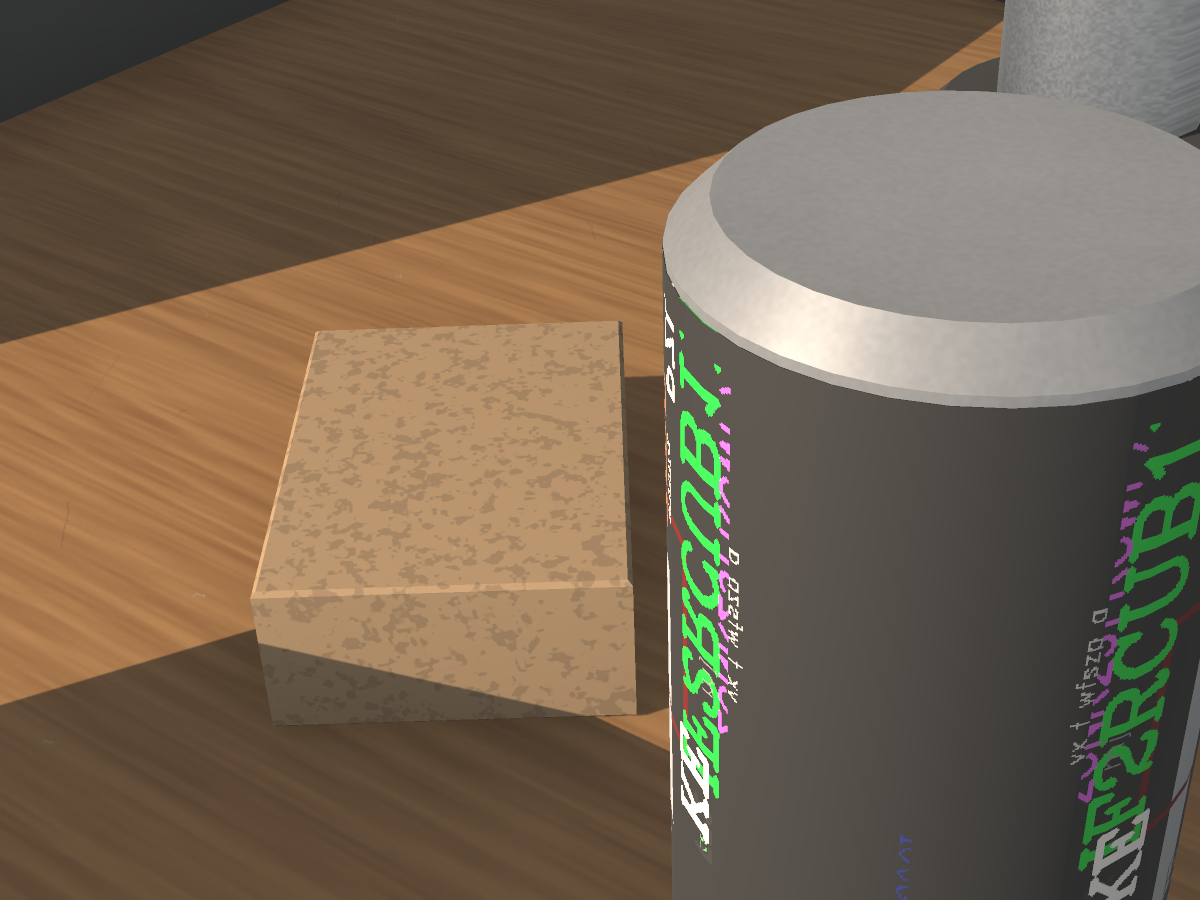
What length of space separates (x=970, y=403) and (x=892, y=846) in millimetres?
47

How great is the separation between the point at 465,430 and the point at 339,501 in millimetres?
29

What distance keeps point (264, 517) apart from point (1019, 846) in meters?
0.216

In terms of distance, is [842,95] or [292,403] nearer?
[292,403]

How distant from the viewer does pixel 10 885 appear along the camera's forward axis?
0.271m

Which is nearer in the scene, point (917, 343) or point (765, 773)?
point (917, 343)

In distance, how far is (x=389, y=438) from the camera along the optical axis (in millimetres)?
318

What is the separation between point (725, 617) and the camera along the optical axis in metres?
0.159

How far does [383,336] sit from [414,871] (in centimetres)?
11.7

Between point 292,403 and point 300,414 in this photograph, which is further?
point 292,403

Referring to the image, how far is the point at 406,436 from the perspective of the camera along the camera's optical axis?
1.045 feet

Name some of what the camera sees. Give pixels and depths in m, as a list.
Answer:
- box (452, 529): 0.295 m

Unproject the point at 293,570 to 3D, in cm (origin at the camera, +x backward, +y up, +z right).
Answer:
(-28.7, -1.9, -4.9)

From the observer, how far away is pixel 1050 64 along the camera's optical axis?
391 millimetres

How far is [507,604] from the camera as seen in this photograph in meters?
0.283

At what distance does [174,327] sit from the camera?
16.23 inches

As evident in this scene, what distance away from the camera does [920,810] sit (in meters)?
0.157

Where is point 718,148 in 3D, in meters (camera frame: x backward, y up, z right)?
(-0.485, 0.082, 0.032)
